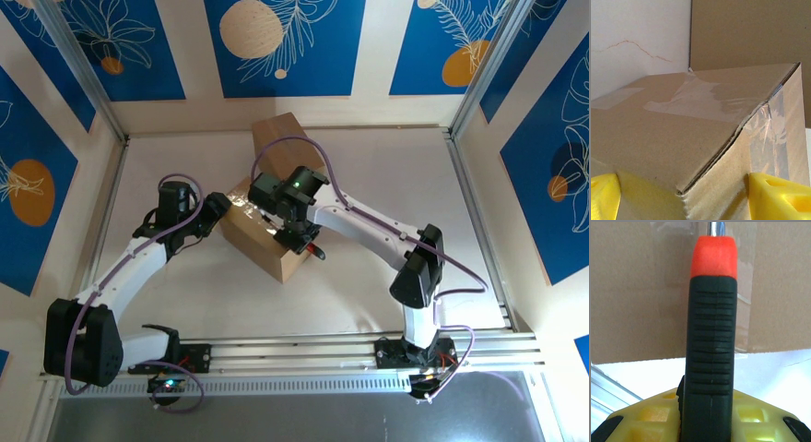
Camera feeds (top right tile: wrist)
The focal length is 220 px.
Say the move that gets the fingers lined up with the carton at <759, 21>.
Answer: Right by 3.4 inches; up by 2.0 inches.
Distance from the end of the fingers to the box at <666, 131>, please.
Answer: Approximately 1.0 inches.
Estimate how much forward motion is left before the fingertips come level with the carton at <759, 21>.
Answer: Approximately 7.2 inches.
